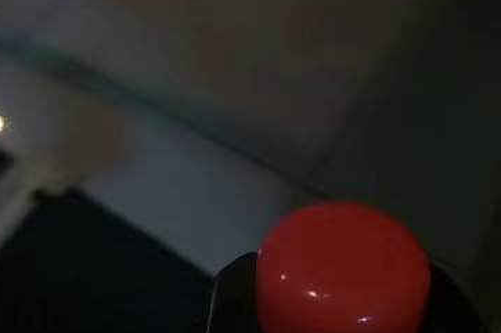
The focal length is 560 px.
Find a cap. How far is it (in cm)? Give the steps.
Pixel: (342, 285)
Opposite edges: (259, 320), (422, 320)
Size in pixels = 422 − 259 = 163 px
True size ≈ 2.1 cm
Distance = focal length × true size / size in pixels = 560 × 2.1 / 163 = 7.2 cm
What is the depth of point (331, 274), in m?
0.070
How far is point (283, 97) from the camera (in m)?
0.841
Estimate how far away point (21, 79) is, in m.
0.877
